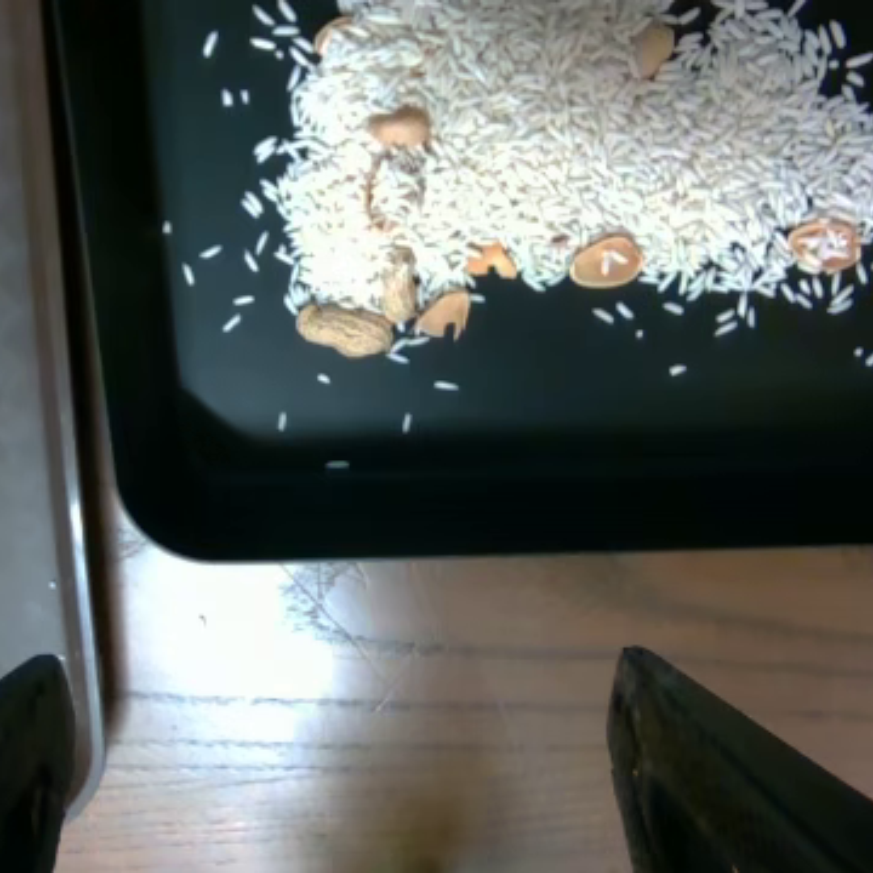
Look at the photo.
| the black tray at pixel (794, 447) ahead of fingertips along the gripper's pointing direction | 14.2 cm. |
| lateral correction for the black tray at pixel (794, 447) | Right. |
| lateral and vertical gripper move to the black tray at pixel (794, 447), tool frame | Right by 14.1 cm, down by 3.1 cm. |
